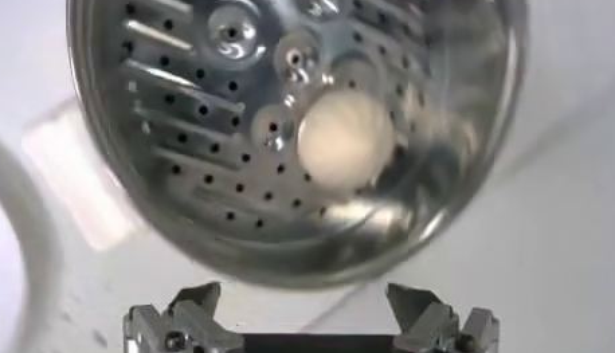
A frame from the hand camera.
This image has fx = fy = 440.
Input: Quick check: how far is the surface at x=296, y=183 from the surface at x=598, y=322 (cm)?
Output: 27.5cm.
Input: Now find how far the surface at x=424, y=193 is from the surface at x=599, y=342. Measure in cm.
Output: 18.7cm.
Input: Checking: how far is the surface at x=235, y=82 from my camera right now (cm)?
Output: 32.0cm.
Input: Tell me how far into the scene the surface at x=598, y=322 sits, measured from the camera. Measure in cm.
Output: 37.0cm.
Input: Where along the depth axis is the surface at x=424, y=193, counting from the camera (cm)?
Output: 34.7cm.
